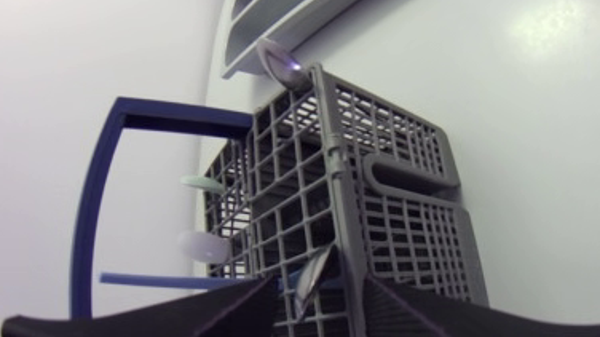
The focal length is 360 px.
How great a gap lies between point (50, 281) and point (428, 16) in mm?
626

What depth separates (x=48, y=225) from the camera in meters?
0.486

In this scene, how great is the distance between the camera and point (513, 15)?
8.17 inches

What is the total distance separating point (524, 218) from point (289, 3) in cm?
38.6

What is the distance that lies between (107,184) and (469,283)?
581 millimetres

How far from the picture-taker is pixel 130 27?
2.152 feet

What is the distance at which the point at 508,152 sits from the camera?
20.1cm

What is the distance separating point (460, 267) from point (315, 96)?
0.124 meters

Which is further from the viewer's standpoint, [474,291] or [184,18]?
[184,18]

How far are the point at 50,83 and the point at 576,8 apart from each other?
28.83 inches

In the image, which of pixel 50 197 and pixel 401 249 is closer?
pixel 401 249

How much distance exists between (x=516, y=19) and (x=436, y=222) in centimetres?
15.6

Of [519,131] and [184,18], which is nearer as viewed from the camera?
[519,131]

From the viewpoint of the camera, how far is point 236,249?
21.3cm

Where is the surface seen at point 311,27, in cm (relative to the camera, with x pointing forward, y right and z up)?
(39.5, 1.2, 16.2)

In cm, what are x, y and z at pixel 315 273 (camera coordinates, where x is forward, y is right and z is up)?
(13.1, 0.5, -3.9)

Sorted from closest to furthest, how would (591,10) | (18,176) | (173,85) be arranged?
(591,10) < (18,176) < (173,85)

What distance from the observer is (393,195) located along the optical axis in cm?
16.9

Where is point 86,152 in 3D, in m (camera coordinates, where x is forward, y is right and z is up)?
(0.556, -0.373, 0.032)

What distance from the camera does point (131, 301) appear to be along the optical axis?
0.539 m

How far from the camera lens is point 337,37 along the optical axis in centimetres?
37.5

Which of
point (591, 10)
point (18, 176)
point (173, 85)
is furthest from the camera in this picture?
point (173, 85)

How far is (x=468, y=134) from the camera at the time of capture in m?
0.228
